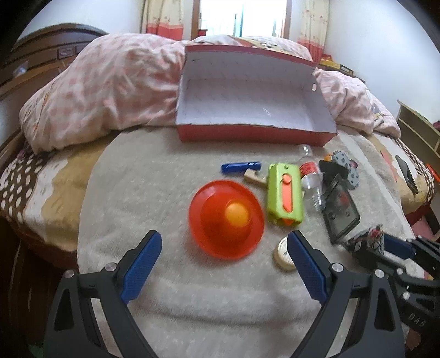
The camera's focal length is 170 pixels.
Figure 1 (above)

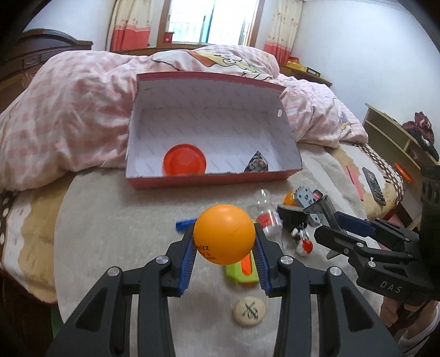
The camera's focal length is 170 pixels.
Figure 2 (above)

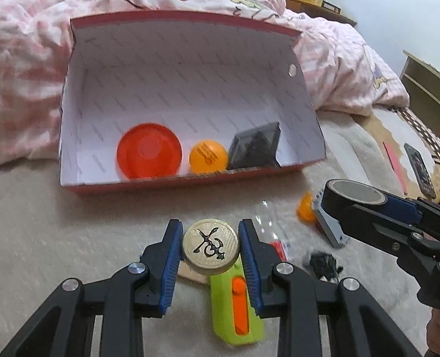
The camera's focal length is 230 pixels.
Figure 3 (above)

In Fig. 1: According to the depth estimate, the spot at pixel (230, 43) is 30 cm from the camera.
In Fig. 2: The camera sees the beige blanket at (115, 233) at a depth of 18 cm.
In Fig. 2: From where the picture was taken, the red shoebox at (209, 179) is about 24 cm away.
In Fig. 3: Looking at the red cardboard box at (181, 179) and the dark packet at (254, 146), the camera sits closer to the red cardboard box.
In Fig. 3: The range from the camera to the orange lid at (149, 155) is 21 cm.
